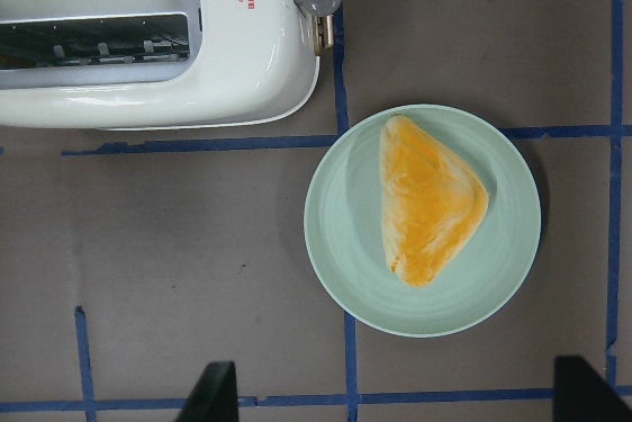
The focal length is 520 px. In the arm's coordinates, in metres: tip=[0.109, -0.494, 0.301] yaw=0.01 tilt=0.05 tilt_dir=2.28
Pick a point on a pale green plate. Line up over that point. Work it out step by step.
Pale green plate: pixel (339, 239)
Spot straight below the gripper: (380, 233)
Error right in the picture ≈ -0.037 m
Error up in the picture ≈ -0.008 m
Picture right, in the arm's axes = (cos(yaw), sin(yaw)) = (cos(0.01), sin(0.01)) = (1.000, 0.010)
Picture up, in the arm's axes = (-sin(yaw), cos(yaw)) = (-0.010, 1.000)
Move = error right · picture right + error up · picture up = -0.037 · (1.000, 0.010) + (-0.008) · (-0.010, 1.000) = (-0.037, -0.008) m
Target = tip + move = (0.109, -0.494) + (-0.037, -0.008) = (0.072, -0.502) m
Length of the move = √((-0.037)² + (-0.008)²) = 0.038 m
Lined up to begin with (within 0.02 m)? 0.038 ≥ 0.02, so no
